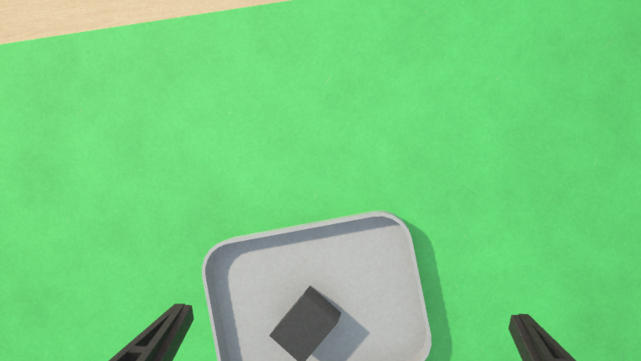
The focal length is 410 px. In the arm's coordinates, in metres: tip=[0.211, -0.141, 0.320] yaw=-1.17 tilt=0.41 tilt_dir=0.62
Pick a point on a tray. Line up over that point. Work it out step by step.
Tray: at (337, 268)
Going straight down, the gripper lands at: (382, 206)
Error right in the picture ≈ -0.040 m
Error up in the picture ≈ -0.058 m
Picture right, in the arm's axes = (cos(yaw), sin(yaw)) = (cos(-1.17), sin(-1.17)) = (0.390, -0.921)
Picture up, in the arm's axes = (-sin(yaw), cos(yaw)) = (0.921, 0.390)
Move = error right · picture right + error up · picture up = -0.040 · (0.390, -0.921) + (-0.058) · (0.921, 0.390) = (-0.069, 0.014) m
Target = tip + move = (0.211, -0.141) + (-0.069, 0.014) = (0.142, -0.127) m
Distance to move = √((-0.069)² + 0.014²) = 0.070 m
Lined up before the move (within 0.02 m)? 0.070 ≥ 0.02, so no
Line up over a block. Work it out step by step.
Block: at (306, 325)
Going straight down, the gripper lands at: (382, 206)
Error right in the picture ≈ -0.062 m
Error up in the picture ≈ -0.102 m
Picture right, in the arm's axes = (cos(yaw), sin(yaw)) = (cos(-1.17), sin(-1.17)) = (0.390, -0.921)
Picture up, in the arm's axes = (-sin(yaw), cos(yaw)) = (0.921, 0.390)
Move = error right · picture right + error up · picture up = -0.062 · (0.390, -0.921) + (-0.102) · (0.921, 0.390) = (-0.118, 0.017) m
Target = tip + move = (0.211, -0.141) + (-0.118, 0.017) = (0.093, -0.124) m
Distance to move = √((-0.118)² + 0.017²) = 0.119 m
Lined up before the move (within 0.02 m)? 0.119 ≥ 0.02, so no
